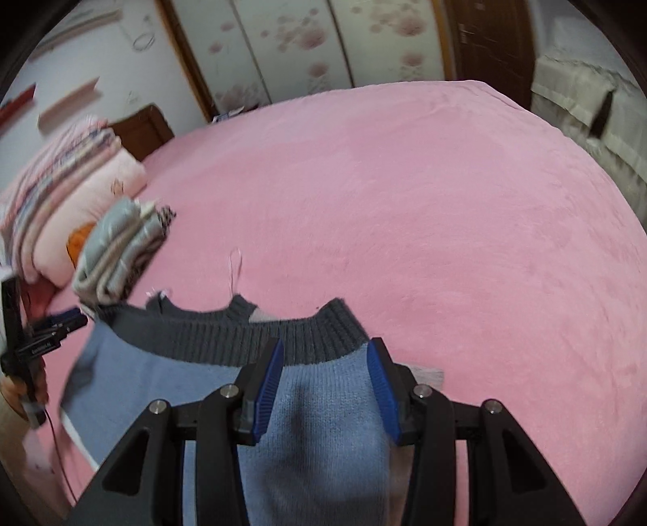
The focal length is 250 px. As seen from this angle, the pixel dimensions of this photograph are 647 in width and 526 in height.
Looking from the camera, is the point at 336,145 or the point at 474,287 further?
the point at 336,145

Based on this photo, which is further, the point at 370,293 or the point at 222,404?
the point at 370,293

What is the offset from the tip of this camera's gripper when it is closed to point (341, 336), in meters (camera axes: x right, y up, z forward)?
(0.011, -0.003, 0.039)

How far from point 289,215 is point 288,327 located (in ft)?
0.545

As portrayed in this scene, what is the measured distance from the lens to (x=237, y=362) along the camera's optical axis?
17.3 cm

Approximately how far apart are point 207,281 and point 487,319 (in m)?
0.284

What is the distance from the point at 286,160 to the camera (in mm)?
430

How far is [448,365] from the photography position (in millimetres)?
144

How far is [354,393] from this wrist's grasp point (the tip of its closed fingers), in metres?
0.035

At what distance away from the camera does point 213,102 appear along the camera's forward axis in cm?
154.6

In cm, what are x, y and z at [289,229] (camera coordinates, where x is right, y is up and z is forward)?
(-4.1, 5.8, 28.2)

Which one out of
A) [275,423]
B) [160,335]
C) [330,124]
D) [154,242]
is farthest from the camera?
[330,124]

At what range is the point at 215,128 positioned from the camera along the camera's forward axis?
1066mm

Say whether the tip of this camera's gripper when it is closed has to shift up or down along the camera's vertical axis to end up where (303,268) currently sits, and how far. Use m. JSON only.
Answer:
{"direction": "up", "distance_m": 0.047}

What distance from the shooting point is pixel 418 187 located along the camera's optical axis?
0.270 m

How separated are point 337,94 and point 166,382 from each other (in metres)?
1.118

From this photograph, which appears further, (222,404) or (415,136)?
(415,136)

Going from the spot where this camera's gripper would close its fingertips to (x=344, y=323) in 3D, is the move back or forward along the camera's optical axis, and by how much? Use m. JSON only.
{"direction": "forward", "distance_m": 0.046}

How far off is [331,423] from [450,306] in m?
0.119

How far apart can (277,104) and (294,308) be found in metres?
1.233

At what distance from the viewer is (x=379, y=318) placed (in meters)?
0.181

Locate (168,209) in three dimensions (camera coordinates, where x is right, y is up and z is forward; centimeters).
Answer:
(-31.2, 14.0, 40.9)

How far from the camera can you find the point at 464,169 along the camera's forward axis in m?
0.271

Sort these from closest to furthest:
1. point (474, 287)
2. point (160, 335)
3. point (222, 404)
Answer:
point (222, 404) → point (474, 287) → point (160, 335)

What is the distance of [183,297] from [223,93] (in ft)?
6.836

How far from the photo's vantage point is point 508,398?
114mm

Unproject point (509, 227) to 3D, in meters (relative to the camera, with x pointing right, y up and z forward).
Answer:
(0.186, 0.052, 0.194)
